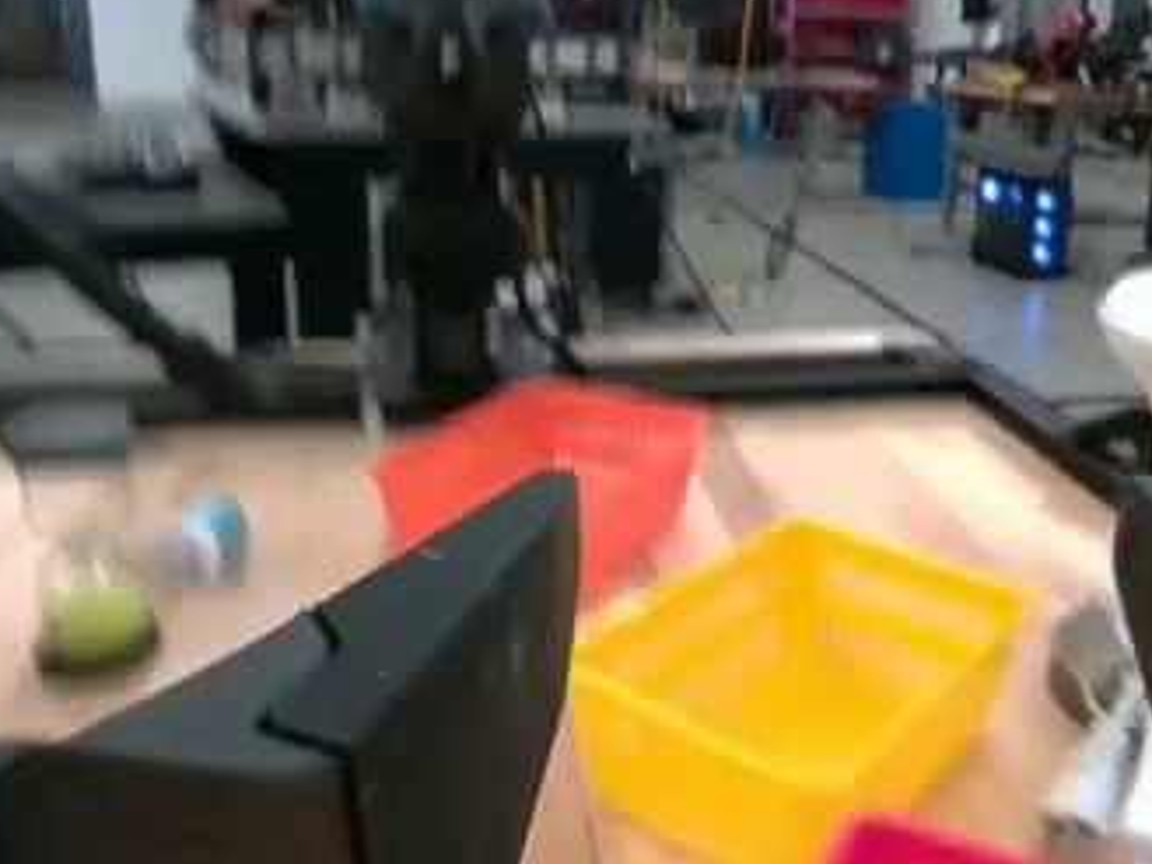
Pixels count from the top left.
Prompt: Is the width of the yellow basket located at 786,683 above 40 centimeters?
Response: no

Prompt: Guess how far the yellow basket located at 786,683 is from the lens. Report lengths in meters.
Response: 0.460

